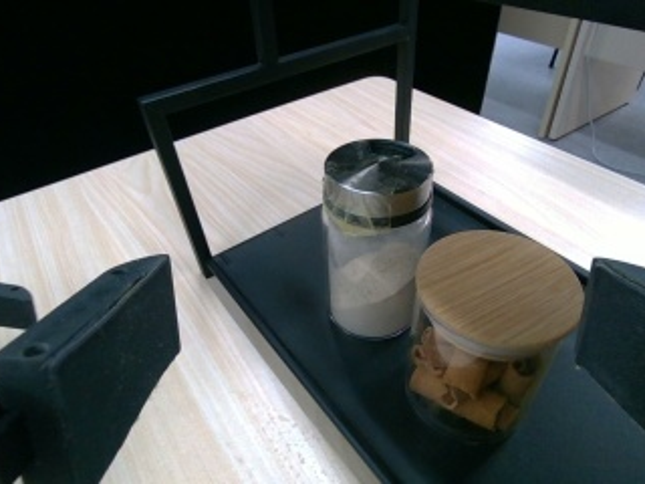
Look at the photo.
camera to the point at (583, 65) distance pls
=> about 1735 mm
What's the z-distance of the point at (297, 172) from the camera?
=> about 535 mm
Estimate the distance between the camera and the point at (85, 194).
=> about 530 mm
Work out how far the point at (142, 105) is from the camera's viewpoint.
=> about 318 mm
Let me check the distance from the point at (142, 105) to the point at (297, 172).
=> about 239 mm
